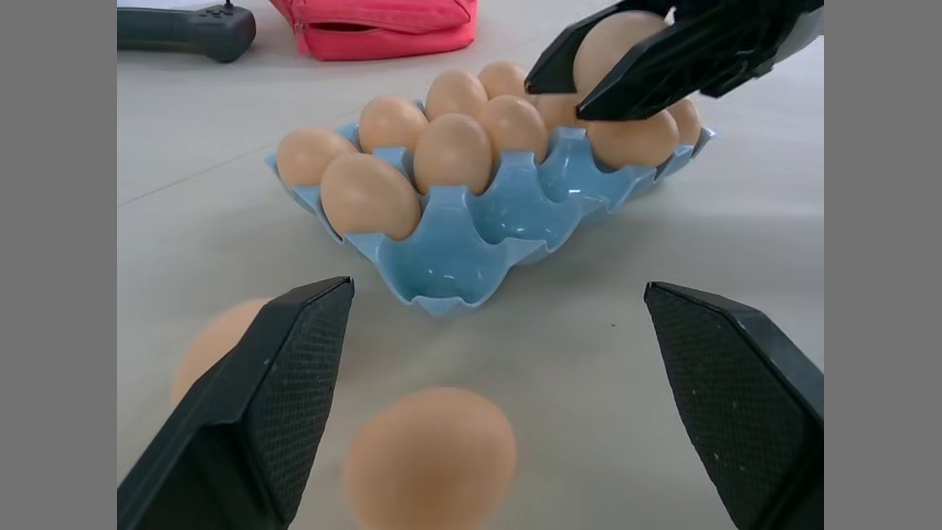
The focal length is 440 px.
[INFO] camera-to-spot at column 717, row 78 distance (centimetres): 16.8
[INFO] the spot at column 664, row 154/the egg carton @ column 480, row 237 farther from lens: spot at column 664, row 154
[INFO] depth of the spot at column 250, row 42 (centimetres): 42.3
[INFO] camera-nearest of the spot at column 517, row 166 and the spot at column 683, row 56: spot at column 683, row 56
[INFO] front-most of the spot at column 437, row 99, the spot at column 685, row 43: spot at column 685, row 43
